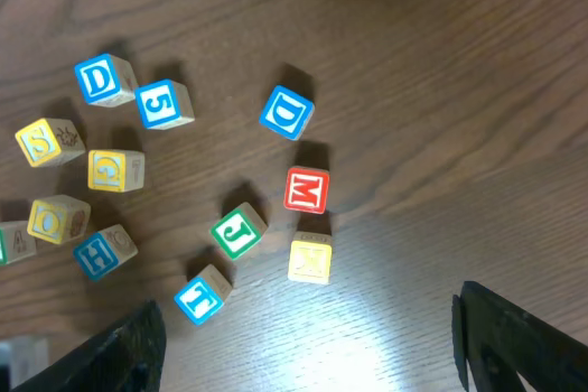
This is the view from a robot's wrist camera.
Is it untrue that the small pale wooden cube at pixel (x=61, y=212) is not right of the block at pixel (x=199, y=300)? -> no
Scanning the photo from the right edge inward, does the block at pixel (x=199, y=300) show up earlier than the yellow cube at pixel (x=311, y=251)? -> no
Would the small pale wooden cube at pixel (x=61, y=212) survive a crop that discards the right half of the image? -> yes
